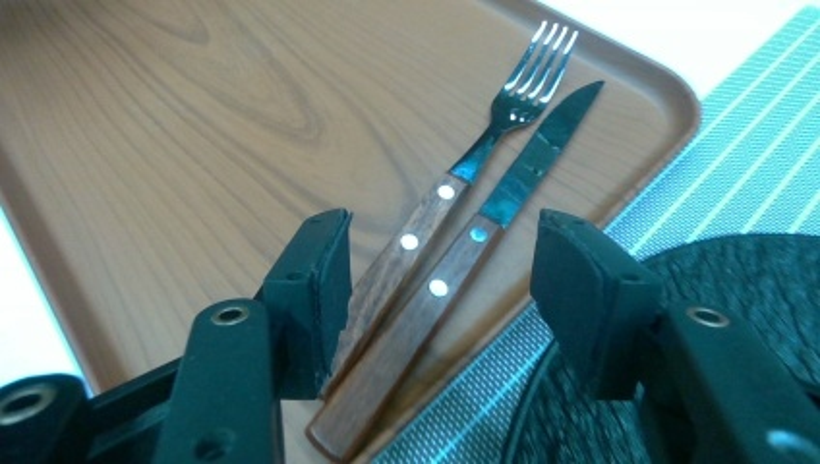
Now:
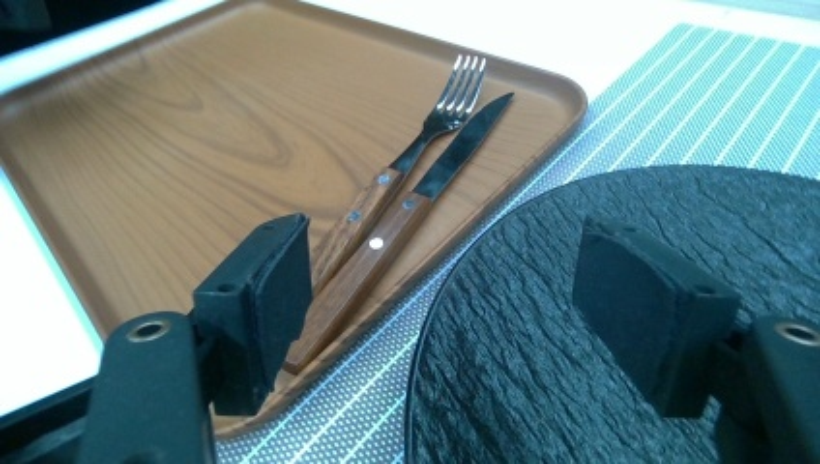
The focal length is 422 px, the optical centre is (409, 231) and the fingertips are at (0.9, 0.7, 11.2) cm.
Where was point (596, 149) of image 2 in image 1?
[702, 175]
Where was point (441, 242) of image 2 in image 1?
[517, 291]
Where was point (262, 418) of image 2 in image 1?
out of view
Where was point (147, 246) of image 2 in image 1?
[142, 238]
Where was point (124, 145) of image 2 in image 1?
[109, 83]
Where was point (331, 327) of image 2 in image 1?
[383, 405]
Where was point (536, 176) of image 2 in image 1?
[627, 205]
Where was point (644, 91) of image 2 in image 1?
[759, 103]
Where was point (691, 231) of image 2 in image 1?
out of view
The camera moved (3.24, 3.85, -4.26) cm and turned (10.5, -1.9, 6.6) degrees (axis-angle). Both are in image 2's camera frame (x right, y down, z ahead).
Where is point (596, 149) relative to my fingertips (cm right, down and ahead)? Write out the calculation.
Match in image 1: (702, 175)
Lens distortion: small
Corrected for the turn = (702, 175) rotated by (-10.5, 1.9, -6.6) degrees = (715, 218)
Disparity in x = 715 - 596 = 119 px
Pixels from centre = 715 - 409 = 306 px
Depth = (focal length · move right - pixels from centre · move ahead) / disparity = (422 · 3.24 - 306 · (-4.26)) / 119 = (1367.28 - (-1303.56)) / 119 = 2670.84 / 119 = 22.4 cm
Right of the camera = (x - centre x) · depth / focal length = (596 - 409) · 22.4 / 422 = 9.9 cm
Down from the camera = (y - centre y) · depth / focal length = (149 - 231) · 22.4 / 422 = -4.4 cm
From the fingertips = (right, down, depth) - fingertips = (9.9, -4.4, 22.4) - (0.9, 0.7, 11.2) = (9.0, -5.1, 11.2) cm
Would closing now pinch that exact spot? no
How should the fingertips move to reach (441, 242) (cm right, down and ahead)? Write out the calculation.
Match in image 1: (517, 291)
Lens distortion: small
Corrected for the turn = (517, 291) rotated by (-10.5, 1.9, -6.6) degrees = (548, 359)
Disparity in y = 359 - 242 = 117 px
Pixels from centre = 359 - 231 = 128 px
Depth = (focal length · move down - pixels from centre · move ahead) / disparity = (422 · 3.85 - 128 · (-4.26)) / 117 = (1624.7 - (-545.28)) / 117 = 2169.98 / 117 = 18.5 cm
Right of the camera = (x - centre x) · depth / focal length = (441 - 409) · 18.5 / 422 = 1.4 cm
Down from the camera = (y - centre y) · depth / focal length = (242 - 231) · 18.5 / 422 = 0.5 cm
From the fingertips = (right, down, depth) - fingertips = (1.4, 0.5, 18.5) - (0.9, 0.7, 11.2) = (0.5, -0.2, 7.3) cm
Would closing now pinch that exact spot? no
